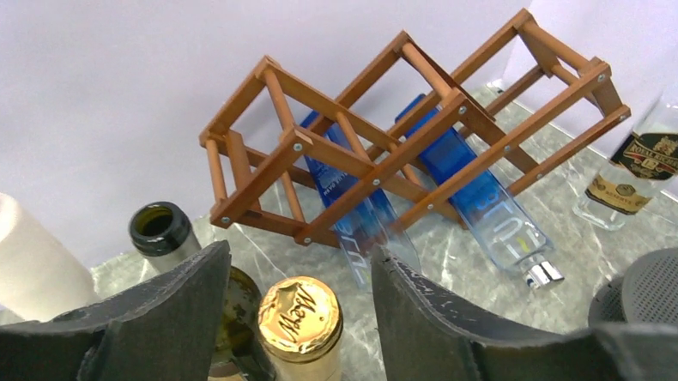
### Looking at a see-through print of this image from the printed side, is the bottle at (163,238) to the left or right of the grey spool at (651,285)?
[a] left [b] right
a

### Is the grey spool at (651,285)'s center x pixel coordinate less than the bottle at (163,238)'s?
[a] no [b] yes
a

